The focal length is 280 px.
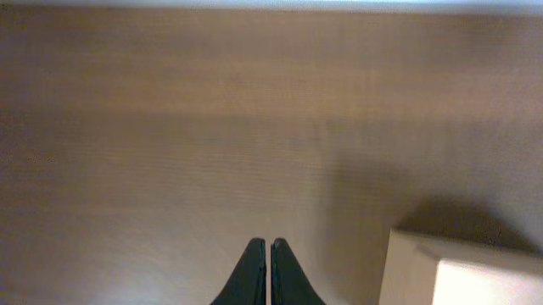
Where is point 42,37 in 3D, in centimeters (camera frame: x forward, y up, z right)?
(35.5, 15.0, -29.9)

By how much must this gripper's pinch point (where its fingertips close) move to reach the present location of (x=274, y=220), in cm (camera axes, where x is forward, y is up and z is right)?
(23.5, -4.7, 0.3)

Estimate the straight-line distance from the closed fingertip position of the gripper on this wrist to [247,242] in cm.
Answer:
24.8

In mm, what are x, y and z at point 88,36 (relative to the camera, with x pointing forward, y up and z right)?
(352, 152, -238)

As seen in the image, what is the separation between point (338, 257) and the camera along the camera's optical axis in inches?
12.81

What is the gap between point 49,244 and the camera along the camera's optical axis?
1.106ft

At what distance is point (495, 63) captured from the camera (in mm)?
333

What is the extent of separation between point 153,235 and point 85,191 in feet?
0.33

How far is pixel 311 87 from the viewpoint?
0.34 m

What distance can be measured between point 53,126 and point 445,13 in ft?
1.68

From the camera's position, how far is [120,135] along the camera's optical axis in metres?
0.34

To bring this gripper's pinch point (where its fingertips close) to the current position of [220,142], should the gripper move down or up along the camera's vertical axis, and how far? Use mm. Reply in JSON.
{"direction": "up", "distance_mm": 46}

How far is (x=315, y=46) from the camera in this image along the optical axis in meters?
0.34

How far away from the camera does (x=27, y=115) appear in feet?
1.14

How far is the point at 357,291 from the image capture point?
32.3 centimetres

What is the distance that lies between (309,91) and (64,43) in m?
0.32

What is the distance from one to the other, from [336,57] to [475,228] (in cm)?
26.3

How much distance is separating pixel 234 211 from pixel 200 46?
8.30 inches

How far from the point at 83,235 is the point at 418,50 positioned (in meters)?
0.47

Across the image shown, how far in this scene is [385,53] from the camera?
1.109 feet

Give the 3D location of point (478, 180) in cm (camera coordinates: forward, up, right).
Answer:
(32.5, -3.3, 24.6)

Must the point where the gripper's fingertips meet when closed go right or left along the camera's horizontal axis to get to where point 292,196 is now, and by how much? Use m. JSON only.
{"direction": "right", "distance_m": 0.025}
